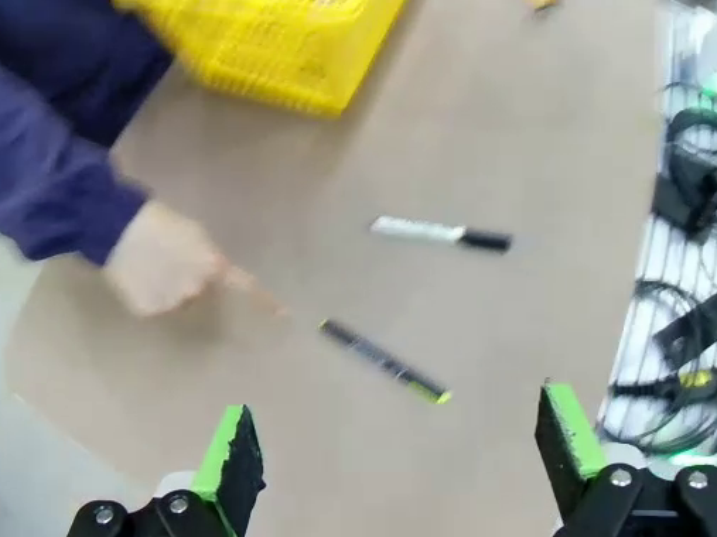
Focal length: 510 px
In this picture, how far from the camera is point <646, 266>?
The depth is 634 millimeters.

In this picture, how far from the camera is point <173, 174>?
The depth is 534 millimeters.

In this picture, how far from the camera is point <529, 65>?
The depth is 570 millimeters.

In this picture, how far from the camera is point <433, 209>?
The depth is 511 millimeters.

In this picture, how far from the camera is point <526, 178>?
The depth is 520 millimeters.

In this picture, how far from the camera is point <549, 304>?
The depth is 476 millimeters.

